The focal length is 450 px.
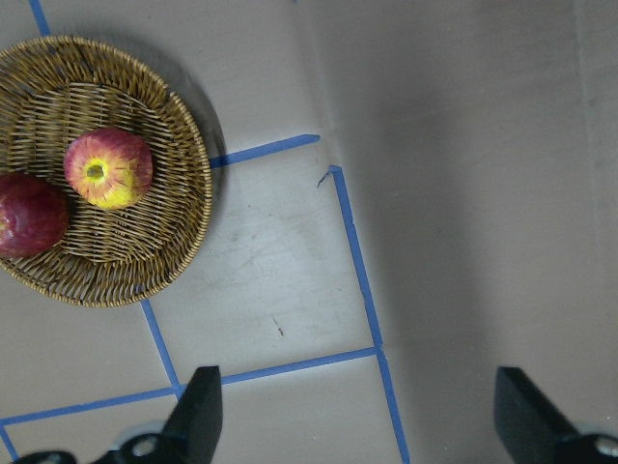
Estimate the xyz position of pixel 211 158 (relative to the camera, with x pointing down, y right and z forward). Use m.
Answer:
(-0.073, -0.105, 0.448)

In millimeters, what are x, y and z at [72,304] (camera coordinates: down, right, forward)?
(74, -249, 458)

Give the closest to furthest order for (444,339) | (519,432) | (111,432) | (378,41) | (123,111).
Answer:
(519,432), (378,41), (123,111), (444,339), (111,432)

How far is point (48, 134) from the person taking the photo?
1.453 feet

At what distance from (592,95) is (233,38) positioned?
0.334m

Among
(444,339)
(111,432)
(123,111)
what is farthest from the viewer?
(111,432)

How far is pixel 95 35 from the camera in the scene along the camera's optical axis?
1.374ft

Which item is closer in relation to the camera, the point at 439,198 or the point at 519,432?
the point at 519,432

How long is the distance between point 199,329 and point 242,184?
17.4 cm

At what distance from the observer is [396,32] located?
0.406 m

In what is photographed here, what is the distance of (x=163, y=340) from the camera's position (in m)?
0.509

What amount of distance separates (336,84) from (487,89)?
13.9 centimetres

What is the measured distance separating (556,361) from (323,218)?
30.0cm

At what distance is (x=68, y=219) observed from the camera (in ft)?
1.507

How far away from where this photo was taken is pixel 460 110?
0.423 metres

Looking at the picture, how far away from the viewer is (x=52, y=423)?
0.549 m

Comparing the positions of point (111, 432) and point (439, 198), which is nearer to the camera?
point (439, 198)

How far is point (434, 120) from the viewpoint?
0.426 meters

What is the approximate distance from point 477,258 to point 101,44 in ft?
1.330

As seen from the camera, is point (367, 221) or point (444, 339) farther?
point (444, 339)

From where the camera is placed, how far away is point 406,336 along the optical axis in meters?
0.492

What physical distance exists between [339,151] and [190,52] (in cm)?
16.6

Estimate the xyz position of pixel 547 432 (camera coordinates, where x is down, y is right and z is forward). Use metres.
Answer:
(0.047, 0.054, 0.106)
